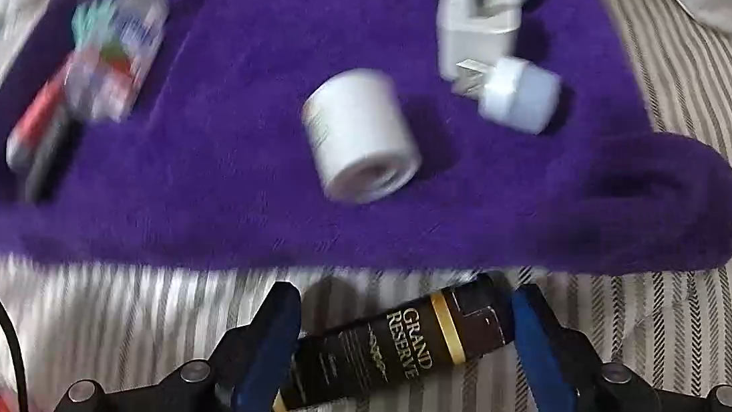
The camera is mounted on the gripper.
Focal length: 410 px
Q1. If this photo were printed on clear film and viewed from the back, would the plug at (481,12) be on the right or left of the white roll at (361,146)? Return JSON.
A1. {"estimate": "left"}

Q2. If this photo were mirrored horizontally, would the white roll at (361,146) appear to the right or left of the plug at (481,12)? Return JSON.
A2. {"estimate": "right"}

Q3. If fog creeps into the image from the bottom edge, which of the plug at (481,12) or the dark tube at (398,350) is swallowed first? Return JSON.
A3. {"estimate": "the dark tube"}

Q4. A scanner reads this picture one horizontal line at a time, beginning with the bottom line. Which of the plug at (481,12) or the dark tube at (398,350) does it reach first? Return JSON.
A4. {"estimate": "the dark tube"}

